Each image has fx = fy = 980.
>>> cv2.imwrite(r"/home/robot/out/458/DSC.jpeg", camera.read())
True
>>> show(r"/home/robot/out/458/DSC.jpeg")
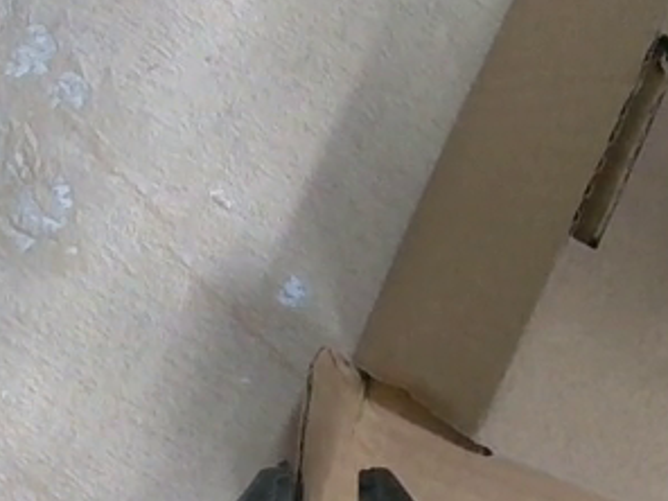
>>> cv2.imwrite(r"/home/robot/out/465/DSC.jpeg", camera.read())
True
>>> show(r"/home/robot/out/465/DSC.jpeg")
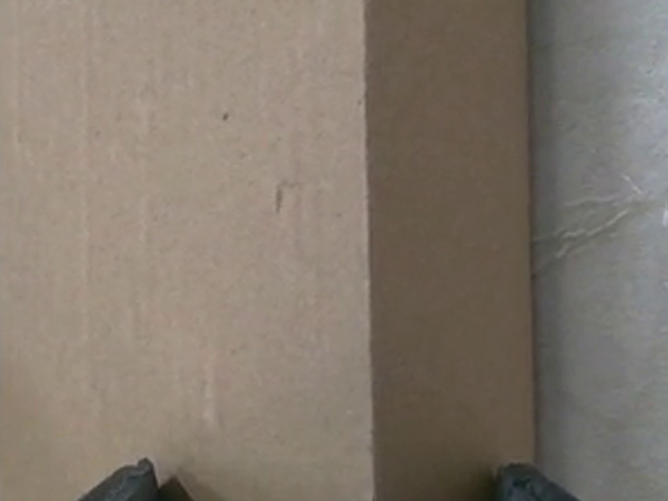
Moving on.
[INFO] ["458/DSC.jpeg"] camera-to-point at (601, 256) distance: 130 mm
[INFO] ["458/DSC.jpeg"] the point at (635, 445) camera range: 134 mm
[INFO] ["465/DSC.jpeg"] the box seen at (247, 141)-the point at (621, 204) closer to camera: the box seen at (247, 141)
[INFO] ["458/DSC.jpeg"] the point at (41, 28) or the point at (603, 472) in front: the point at (603, 472)
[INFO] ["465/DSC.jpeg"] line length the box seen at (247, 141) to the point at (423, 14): 32 mm
